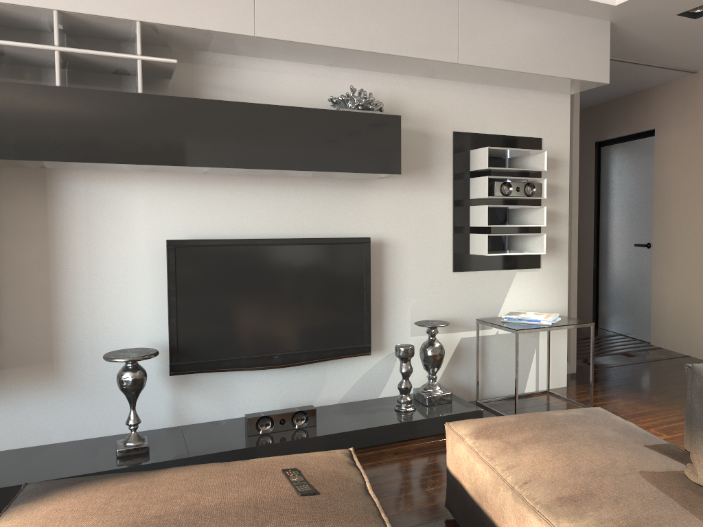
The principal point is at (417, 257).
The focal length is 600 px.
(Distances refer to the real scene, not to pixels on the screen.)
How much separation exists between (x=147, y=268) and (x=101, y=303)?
0.89 ft

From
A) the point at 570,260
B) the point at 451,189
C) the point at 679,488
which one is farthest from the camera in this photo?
the point at 570,260

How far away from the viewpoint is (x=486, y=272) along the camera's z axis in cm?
404

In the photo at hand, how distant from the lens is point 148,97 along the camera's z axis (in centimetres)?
273

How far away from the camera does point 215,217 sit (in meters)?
3.25

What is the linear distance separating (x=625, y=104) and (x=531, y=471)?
5154 millimetres

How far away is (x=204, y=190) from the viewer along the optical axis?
10.6ft

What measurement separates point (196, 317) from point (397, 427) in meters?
1.21

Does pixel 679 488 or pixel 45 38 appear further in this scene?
pixel 45 38

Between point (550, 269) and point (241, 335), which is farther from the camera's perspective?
point (550, 269)

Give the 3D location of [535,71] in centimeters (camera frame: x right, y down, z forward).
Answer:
(72, -113, 367)

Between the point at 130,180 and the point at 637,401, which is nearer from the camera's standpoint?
the point at 130,180

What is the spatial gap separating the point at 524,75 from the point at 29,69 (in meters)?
2.64

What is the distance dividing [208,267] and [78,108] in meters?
0.95

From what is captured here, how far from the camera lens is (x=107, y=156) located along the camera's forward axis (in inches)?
105

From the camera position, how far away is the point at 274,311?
328 cm

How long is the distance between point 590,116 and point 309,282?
4.63 m

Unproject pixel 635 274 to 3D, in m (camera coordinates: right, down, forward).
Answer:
(2.23, 0.18, 6.19)

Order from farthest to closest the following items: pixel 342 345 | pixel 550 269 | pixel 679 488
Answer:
pixel 550 269, pixel 342 345, pixel 679 488

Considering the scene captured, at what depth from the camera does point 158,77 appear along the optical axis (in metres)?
3.05

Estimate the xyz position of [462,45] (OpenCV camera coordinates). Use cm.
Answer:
(25, -121, 344)

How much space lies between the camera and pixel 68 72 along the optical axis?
2.90 metres

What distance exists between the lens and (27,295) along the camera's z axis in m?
2.89
